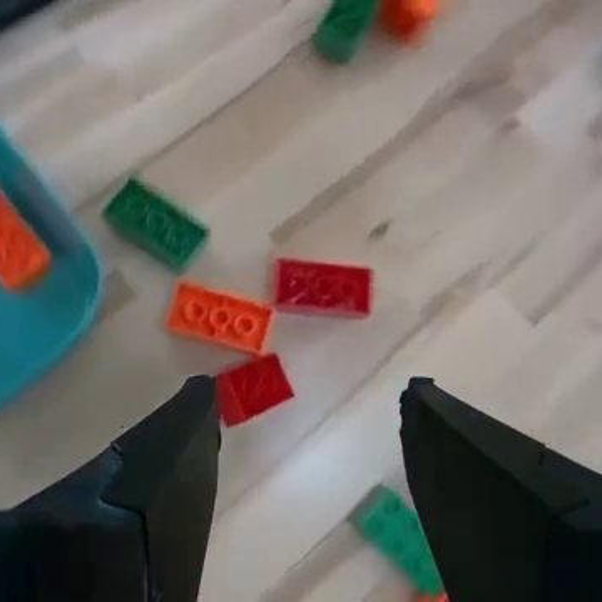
Tell me how wide the orange block at (221, 315) is.
Answer: 1.3 in
Distance of the red block at (256, 388) relative to the green block at (154, 224)?
Answer: 4.9 in
gripper aperture needed for the green block at (154, 224)?
Answer: 1.4 in
